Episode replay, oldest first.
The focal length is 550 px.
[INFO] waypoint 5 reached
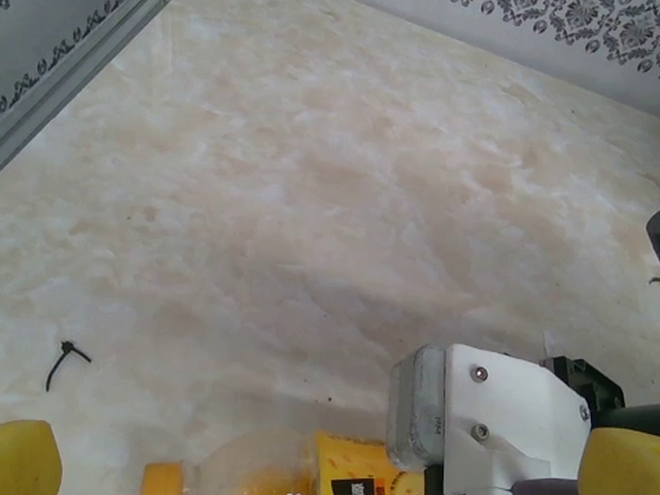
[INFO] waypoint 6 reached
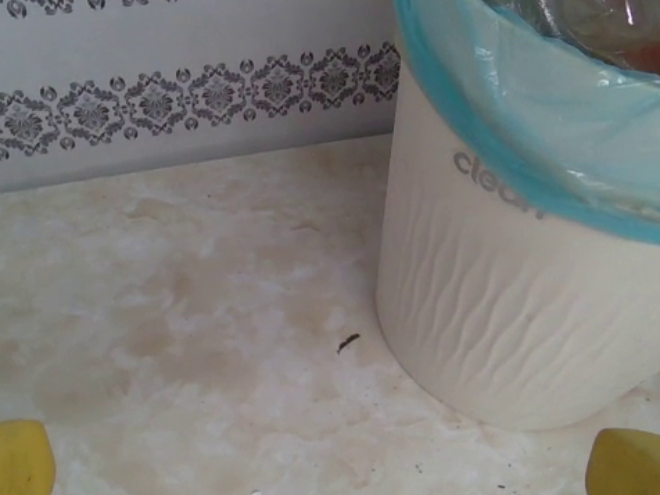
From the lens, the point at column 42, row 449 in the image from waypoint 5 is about 8.8 centimetres away.
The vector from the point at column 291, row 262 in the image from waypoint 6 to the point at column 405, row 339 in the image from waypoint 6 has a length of 14.0 centimetres.
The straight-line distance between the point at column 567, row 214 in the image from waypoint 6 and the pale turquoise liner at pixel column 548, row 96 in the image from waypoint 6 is 5.0 centimetres.
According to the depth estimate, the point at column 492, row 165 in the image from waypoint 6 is 22.8 centimetres from the camera.
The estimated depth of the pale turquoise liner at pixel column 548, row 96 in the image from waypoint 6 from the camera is 19.7 centimetres.
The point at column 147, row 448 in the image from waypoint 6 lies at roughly 38.4 centimetres from the camera.
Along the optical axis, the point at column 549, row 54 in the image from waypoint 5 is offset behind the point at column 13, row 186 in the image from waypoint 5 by 23.2 centimetres.
